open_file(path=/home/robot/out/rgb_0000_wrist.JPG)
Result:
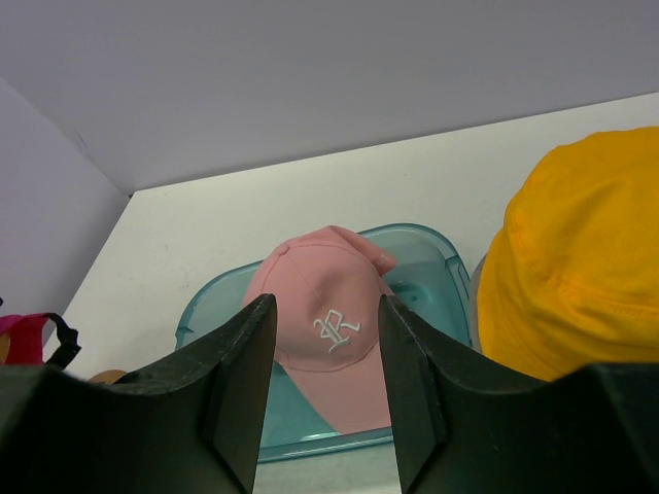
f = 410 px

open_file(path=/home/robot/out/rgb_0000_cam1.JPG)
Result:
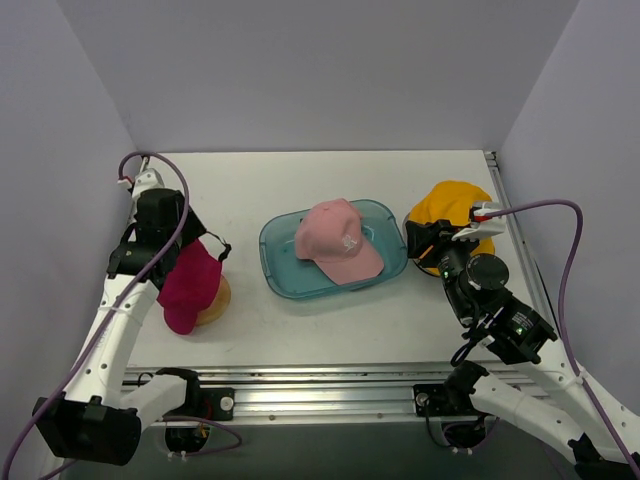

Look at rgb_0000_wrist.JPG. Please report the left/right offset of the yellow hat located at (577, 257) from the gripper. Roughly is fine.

Around 15 cm right.

